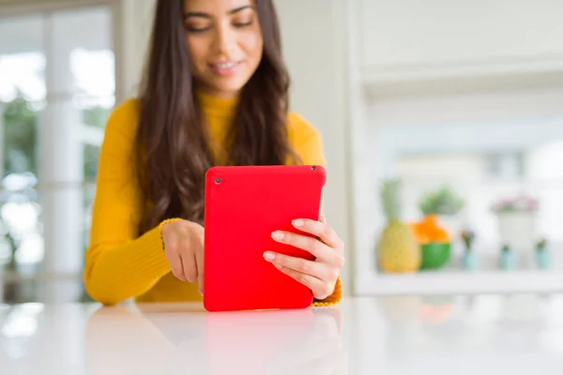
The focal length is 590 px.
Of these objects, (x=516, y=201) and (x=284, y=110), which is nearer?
(x=284, y=110)

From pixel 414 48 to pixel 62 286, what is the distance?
1953mm

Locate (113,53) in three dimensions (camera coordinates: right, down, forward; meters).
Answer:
(-0.77, -0.61, 2.71)

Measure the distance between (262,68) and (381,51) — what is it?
3.33ft

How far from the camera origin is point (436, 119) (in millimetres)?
2777

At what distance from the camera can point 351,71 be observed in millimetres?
2408

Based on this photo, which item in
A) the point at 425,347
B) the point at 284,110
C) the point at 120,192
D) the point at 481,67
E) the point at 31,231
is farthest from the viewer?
the point at 31,231

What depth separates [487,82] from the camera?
2.54m

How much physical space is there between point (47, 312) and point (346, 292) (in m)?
1.53

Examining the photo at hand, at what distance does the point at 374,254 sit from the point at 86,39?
171 centimetres

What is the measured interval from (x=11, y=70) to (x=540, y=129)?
2.61 metres

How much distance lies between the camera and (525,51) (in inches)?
92.6

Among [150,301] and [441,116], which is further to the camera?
[441,116]

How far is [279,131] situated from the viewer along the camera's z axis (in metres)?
1.47

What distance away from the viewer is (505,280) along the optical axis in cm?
226

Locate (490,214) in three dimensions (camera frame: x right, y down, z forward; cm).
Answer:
(96, 12, 274)

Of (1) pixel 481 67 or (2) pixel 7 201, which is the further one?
(2) pixel 7 201

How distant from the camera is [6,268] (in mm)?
2949

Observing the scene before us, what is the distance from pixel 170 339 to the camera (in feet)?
2.05

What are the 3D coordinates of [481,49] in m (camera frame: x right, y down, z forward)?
(0.80, -0.55, 2.37)

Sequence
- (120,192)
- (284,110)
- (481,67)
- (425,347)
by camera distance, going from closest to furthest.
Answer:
(425,347) < (120,192) < (284,110) < (481,67)

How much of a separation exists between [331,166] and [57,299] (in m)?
1.48

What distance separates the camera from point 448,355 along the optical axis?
500 mm
